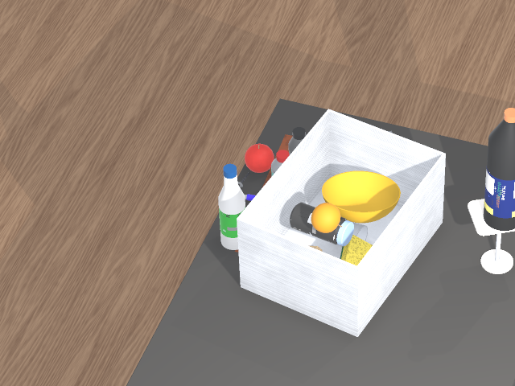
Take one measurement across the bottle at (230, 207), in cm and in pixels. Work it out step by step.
Real size ≈ 5.8 cm
Opposite edges: (219, 207), (245, 207)
Apparent size = 245 − 219 = 26 px
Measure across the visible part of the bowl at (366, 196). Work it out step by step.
Real size ≈ 17.1 cm
Opposite edges: (324, 199), (400, 194)
Apparent size = √((400 − 324)² + (199 − 194)²) = 76 px
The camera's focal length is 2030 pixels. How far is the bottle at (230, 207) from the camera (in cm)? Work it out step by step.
Distance from the camera = focal length × real size / apparent size = 2030 × 5.8 / 26 = 452.8 cm
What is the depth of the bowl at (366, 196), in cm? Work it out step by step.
Distance from the camera = focal length × real size / apparent size = 2030 × 17.1 / 76 = 456.8 cm
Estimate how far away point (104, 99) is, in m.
6.136
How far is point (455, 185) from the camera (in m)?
4.750
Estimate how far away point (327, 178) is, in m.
4.760
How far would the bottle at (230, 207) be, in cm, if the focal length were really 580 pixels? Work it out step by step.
Distance from the camera = focal length × real size / apparent size = 580 × 5.8 / 26 = 129.4 cm
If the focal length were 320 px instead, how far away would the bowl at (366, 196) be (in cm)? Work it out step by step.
Distance from the camera = focal length × real size / apparent size = 320 × 17.1 / 76 = 72.0 cm
